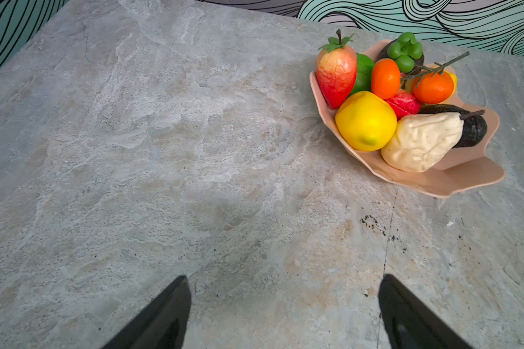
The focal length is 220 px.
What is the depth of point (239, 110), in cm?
31.9
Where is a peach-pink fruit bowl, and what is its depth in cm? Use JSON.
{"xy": [453, 182], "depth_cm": 25.6}
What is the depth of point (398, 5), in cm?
50.0
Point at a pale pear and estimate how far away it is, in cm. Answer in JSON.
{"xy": [419, 141], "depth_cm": 25.0}
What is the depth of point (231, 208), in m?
0.24
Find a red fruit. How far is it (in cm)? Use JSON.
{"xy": [402, 105], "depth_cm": 28.7}
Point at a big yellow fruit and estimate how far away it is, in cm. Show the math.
Position in the image: (366, 120)
Endpoints: (345, 100), (387, 143)
Size in pixels = √((387 − 345)² + (143 − 100)²) = 60 px
Real size ≈ 6.7 cm
Distance = focal length × real size ÷ size in pixels = 220 × 6.7 ÷ 60 = 24.6 cm
